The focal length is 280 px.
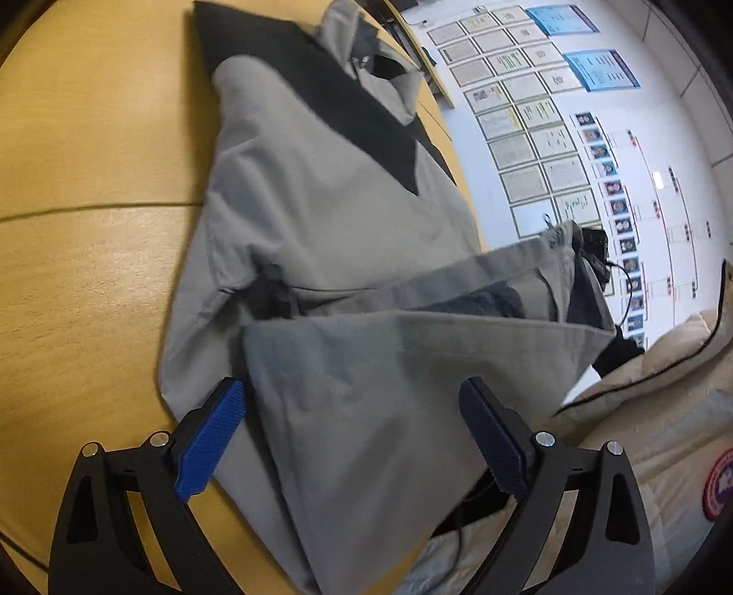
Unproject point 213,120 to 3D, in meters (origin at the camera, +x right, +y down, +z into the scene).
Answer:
(-0.080, -0.105, 0.122)

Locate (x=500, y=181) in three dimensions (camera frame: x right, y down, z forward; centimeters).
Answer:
(101.0, -82.7, 160.1)

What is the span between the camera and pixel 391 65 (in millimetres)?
309

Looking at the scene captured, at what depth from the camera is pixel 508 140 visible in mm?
1493

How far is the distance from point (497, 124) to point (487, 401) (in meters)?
2.157

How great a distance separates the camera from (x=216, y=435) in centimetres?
7.9

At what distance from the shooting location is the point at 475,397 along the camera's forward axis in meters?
0.091

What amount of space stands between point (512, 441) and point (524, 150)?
208.5 cm

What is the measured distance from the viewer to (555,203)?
4.643ft

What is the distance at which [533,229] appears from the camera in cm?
154.3

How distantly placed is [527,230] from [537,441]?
1.945 m

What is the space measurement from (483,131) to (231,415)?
218.3 centimetres

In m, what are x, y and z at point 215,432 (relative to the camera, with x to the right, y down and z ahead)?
(-0.046, 0.043, 0.078)

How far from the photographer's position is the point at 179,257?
0.107 metres

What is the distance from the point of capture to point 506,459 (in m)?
0.063

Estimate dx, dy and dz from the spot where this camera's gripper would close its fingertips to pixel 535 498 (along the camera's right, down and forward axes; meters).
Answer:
(0.039, 0.007, -0.091)

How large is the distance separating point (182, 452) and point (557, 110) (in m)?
2.326

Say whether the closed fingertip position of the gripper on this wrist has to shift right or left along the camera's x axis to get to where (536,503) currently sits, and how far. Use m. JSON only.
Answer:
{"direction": "right", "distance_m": 0.038}

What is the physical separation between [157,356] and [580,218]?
2.075 metres

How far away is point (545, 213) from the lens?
1471 millimetres

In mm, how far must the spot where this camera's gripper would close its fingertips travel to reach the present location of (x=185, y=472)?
88
